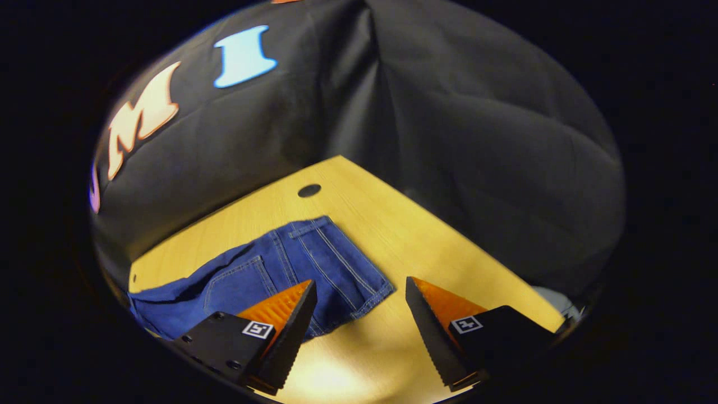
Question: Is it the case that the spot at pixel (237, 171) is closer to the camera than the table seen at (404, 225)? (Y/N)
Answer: N.

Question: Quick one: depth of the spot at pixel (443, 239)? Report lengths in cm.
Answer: Close to 21.0 cm.

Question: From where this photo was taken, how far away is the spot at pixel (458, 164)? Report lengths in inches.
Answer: I'd say 18.8 in.

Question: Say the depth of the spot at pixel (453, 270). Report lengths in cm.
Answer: 17.2 cm or so.

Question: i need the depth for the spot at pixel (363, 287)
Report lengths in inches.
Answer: It's about 6.8 in away.

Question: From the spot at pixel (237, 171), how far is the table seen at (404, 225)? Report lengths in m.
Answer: Around 0.425 m.

